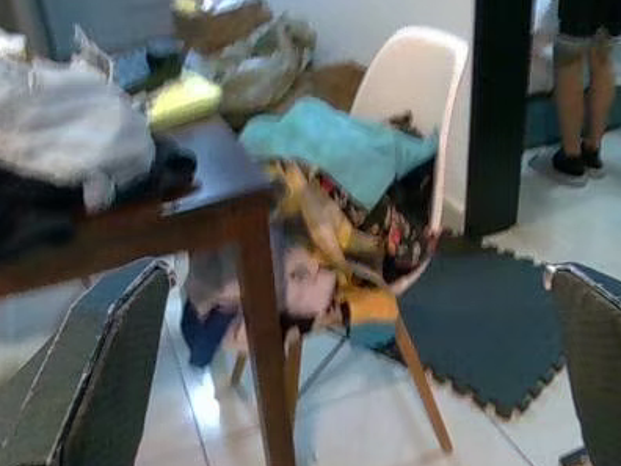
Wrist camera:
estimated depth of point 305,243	95.8 cm
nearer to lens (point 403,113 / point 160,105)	point 160,105
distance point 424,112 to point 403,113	4.7 cm
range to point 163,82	95.1 cm
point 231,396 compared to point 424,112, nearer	point 424,112
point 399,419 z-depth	138.0 cm
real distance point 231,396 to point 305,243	65.9 cm
